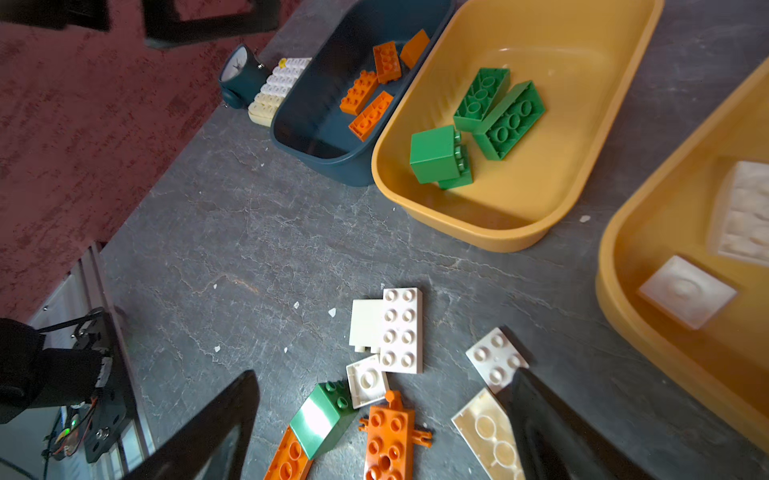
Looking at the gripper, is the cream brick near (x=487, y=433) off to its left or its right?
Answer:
right
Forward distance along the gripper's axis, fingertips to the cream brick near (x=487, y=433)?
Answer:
1.7 inches
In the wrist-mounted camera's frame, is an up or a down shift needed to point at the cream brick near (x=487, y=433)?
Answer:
down
